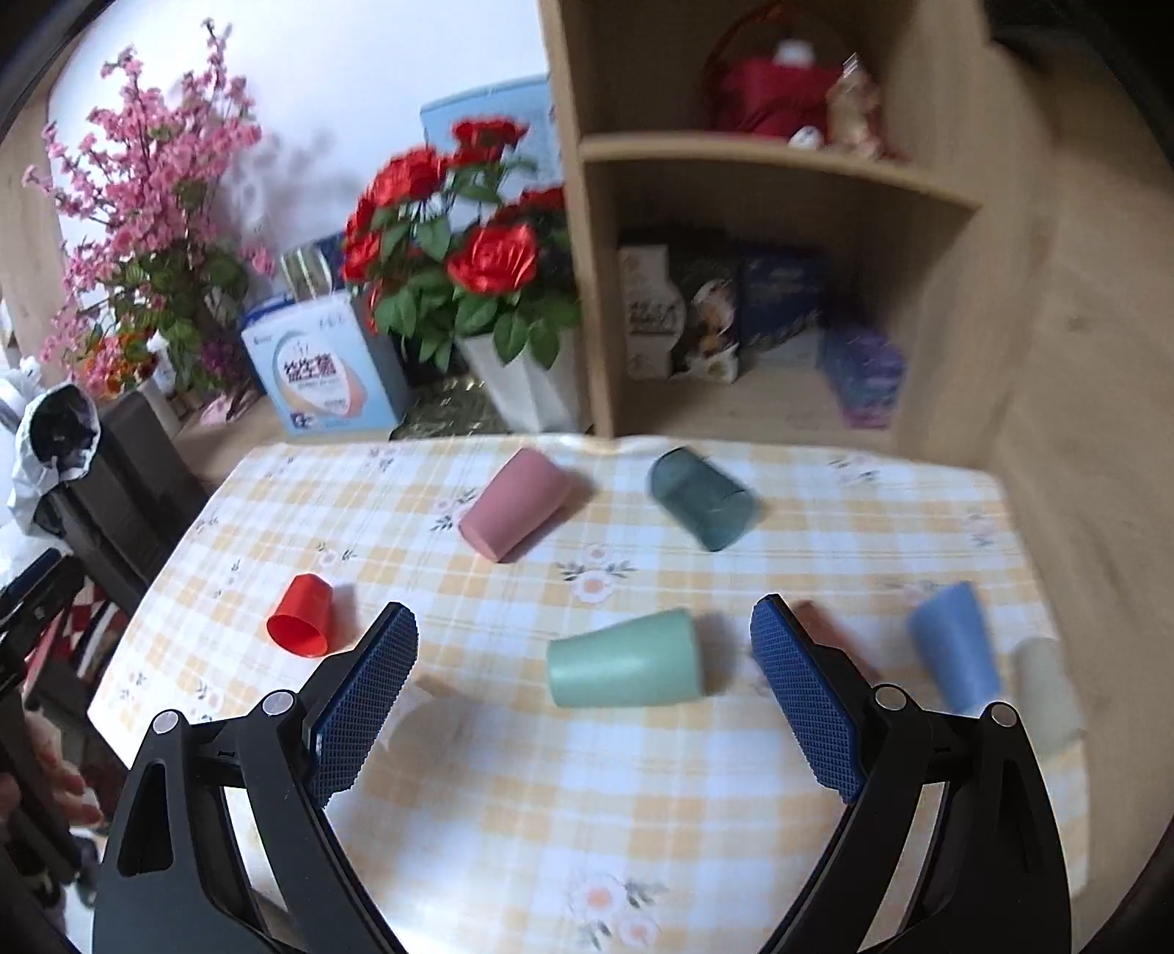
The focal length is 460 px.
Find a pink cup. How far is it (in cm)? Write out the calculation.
Location: (527, 488)
Endpoints: (475, 548), (553, 463)
Size in pixels = sqrt((553 - 475)^2 + (548 - 463)^2) = 115 px
True size: about 11.2 cm
Depth = focal length * true size / size in pixels = 460 * 11.2 / 115 = 44.8 cm
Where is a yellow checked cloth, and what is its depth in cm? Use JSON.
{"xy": [503, 823], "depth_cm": 26.0}
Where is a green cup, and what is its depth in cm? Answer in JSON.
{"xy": [646, 660], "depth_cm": 28.8}
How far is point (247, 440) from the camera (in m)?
0.79
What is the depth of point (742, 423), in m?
0.61
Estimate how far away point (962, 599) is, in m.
0.26
